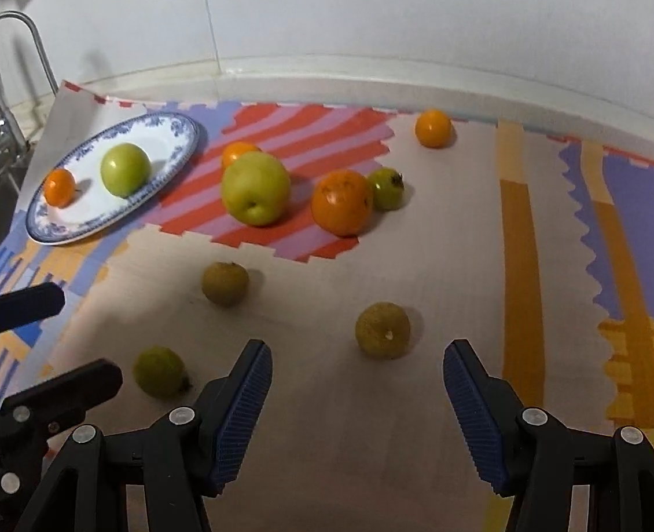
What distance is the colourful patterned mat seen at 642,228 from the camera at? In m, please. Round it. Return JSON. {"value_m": 0.21}
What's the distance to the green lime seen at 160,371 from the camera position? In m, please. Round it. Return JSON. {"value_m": 0.16}
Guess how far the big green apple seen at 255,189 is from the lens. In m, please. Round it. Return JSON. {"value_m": 0.22}
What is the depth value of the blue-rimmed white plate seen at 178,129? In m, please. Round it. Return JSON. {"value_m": 0.35}
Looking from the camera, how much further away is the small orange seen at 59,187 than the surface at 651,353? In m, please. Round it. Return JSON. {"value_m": 0.13}
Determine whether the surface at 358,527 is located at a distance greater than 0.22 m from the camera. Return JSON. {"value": false}
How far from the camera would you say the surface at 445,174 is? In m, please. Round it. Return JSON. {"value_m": 0.27}
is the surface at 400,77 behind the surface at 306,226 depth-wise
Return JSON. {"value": true}
